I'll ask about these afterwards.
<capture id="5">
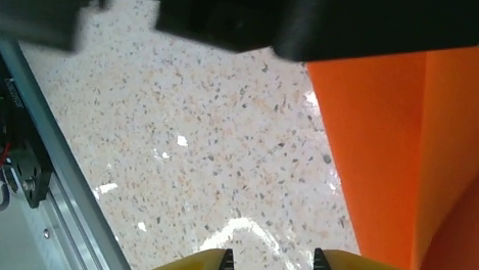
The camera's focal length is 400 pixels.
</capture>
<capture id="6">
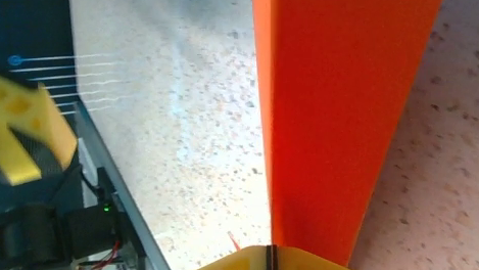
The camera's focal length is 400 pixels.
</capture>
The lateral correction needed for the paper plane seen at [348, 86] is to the right.
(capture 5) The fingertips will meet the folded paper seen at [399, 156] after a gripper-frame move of 0.042 metres right, 0.002 metres up and 0.046 metres forward.
